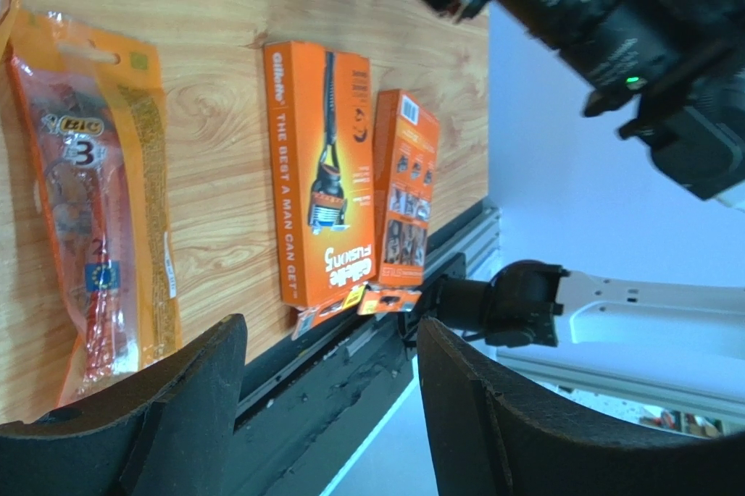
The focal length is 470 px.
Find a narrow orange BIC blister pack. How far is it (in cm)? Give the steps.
Location: (83, 69)
Edges: (42, 207), (165, 189)
Apparent size = sqrt((165 - 42)^2 + (207 - 189)^2) = 124 px
Physical size: about 5.4 cm
Distance = focal length * physical size / apparent size = 470 * 5.4 / 124 = 20.5 cm
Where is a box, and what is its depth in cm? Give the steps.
Location: (318, 78)
Edges: (315, 43), (333, 314)
Apparent size = sqrt((333 - 315)^2 + (314 - 43)^2) = 272 px
Physical size: about 19.7 cm
Distance = focal length * physical size / apparent size = 470 * 19.7 / 272 = 34.0 cm
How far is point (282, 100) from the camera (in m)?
0.300
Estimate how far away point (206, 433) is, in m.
0.101
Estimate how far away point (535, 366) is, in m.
0.876
